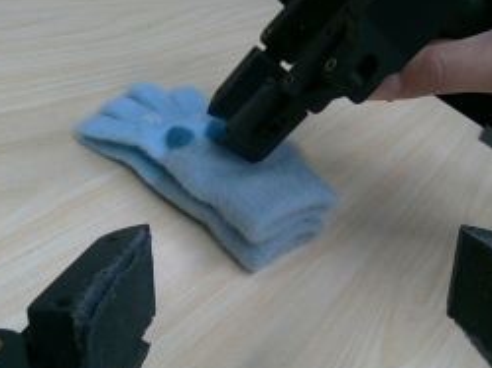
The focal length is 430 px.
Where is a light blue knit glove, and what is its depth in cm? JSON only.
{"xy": [243, 189], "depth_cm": 19.4}
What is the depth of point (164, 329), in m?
0.166
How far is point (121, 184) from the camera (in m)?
0.210
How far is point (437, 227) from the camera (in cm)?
28.4
